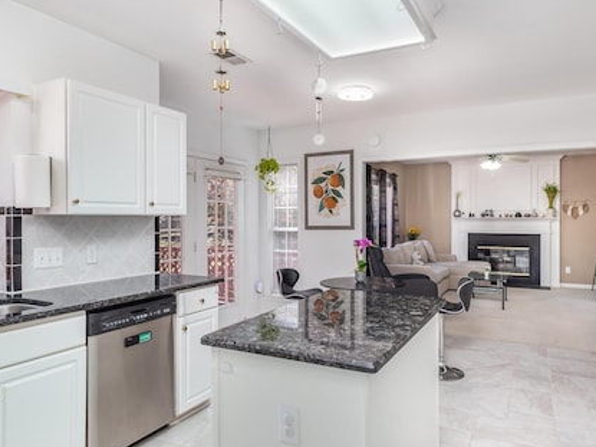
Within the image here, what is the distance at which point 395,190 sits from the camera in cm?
845

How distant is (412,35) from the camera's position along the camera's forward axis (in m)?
2.27

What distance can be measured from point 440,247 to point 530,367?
5557 millimetres

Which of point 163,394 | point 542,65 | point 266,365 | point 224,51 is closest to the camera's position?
point 266,365

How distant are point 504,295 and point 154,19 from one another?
590cm

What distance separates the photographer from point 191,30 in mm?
2848

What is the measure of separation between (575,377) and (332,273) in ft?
9.49

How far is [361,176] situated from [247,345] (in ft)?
13.6

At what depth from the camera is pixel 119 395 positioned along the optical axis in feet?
7.90

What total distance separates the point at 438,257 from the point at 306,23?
21.3 ft

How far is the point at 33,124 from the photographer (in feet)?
8.56

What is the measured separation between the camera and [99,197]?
2673mm

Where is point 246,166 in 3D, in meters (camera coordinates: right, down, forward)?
(-0.68, -0.76, 5.74)

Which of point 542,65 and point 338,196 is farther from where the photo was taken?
point 338,196

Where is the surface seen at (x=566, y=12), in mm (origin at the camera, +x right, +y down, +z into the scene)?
(1620, -1271, 2509)

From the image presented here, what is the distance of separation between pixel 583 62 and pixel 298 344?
11.0ft

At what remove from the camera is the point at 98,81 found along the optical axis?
2.99m

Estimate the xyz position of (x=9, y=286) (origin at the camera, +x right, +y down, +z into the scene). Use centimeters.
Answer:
(-162, 36, 249)

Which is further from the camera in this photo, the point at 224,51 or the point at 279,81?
the point at 279,81

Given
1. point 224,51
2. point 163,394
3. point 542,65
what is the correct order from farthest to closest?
point 542,65 → point 163,394 → point 224,51

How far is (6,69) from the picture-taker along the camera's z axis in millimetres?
2511

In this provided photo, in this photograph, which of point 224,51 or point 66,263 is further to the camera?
point 66,263

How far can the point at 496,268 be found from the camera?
333 inches
